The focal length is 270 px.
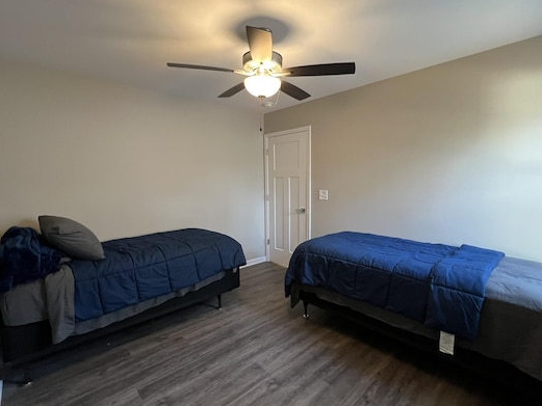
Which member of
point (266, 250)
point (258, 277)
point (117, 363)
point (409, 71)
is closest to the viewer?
point (117, 363)

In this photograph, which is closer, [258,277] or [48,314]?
[48,314]

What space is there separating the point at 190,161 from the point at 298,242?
194cm

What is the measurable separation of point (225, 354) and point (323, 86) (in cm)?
296

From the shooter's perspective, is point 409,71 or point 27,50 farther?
point 409,71

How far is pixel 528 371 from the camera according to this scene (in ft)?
4.86

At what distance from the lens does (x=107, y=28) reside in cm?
194

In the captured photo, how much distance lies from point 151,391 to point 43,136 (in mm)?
2490

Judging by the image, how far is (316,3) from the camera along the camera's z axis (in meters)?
1.68

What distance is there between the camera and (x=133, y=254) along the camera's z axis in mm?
2400

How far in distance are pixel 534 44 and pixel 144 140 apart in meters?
3.79

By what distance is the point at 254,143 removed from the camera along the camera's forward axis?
14.3ft

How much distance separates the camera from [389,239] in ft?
9.31

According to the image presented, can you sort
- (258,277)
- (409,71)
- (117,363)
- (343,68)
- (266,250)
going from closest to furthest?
(343,68)
(117,363)
(409,71)
(258,277)
(266,250)

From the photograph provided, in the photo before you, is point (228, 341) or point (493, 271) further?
point (228, 341)

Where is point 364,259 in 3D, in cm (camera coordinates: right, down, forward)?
(77, 46, 223)

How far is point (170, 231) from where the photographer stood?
138 inches

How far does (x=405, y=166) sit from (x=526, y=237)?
46.1 inches

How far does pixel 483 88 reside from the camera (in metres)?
2.37

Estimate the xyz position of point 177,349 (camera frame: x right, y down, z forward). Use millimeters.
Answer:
(-782, 1223, 2267)

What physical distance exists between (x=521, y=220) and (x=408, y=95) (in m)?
1.55

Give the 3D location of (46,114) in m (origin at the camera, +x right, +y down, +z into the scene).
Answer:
(-2.17, -0.85, 2.63)

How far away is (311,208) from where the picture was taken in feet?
12.7
